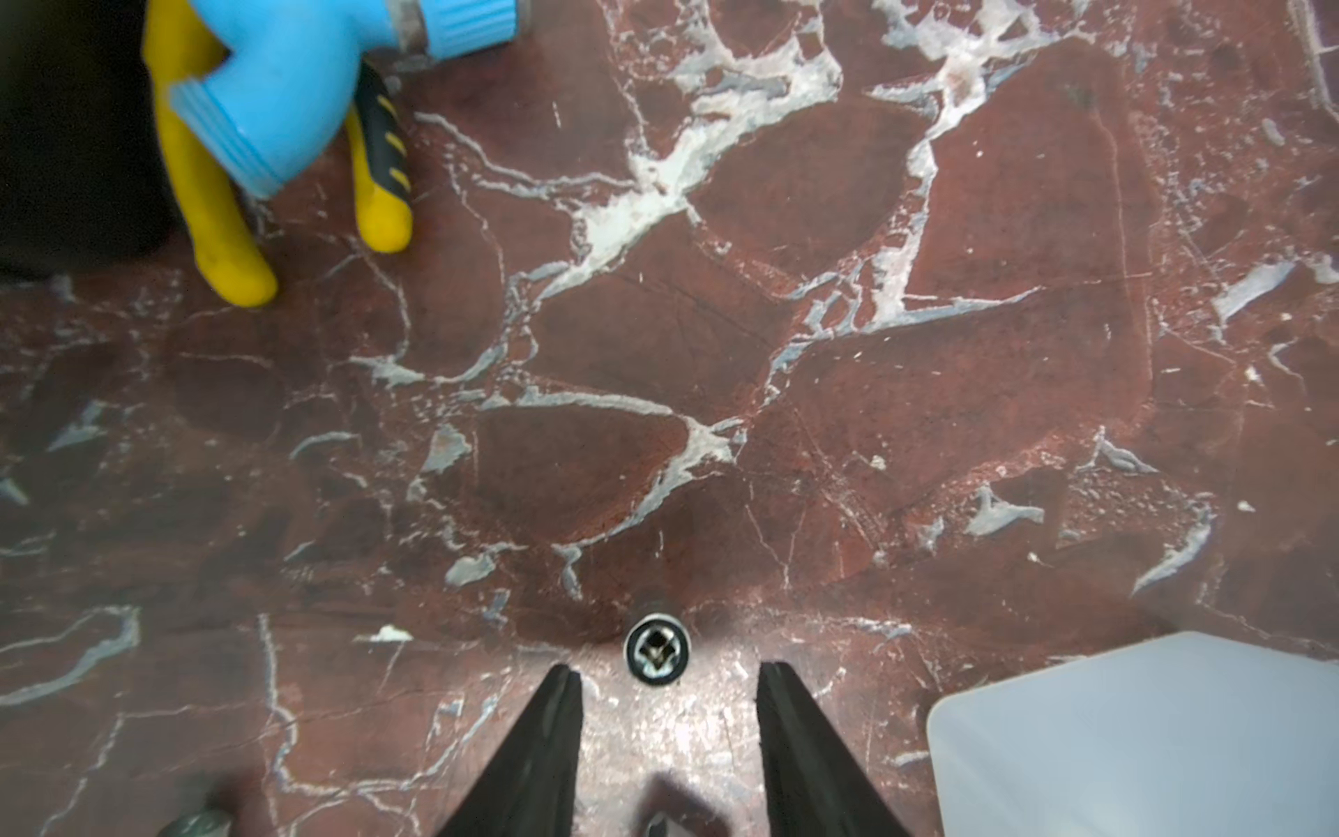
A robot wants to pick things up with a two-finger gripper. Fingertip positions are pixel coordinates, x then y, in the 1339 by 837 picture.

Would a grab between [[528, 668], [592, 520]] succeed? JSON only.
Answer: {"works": false, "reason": "misses"}

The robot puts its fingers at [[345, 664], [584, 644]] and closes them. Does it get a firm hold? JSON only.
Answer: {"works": false, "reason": "misses"}

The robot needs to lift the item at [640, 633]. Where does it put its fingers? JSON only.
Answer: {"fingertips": [[582, 636], [718, 612]]}

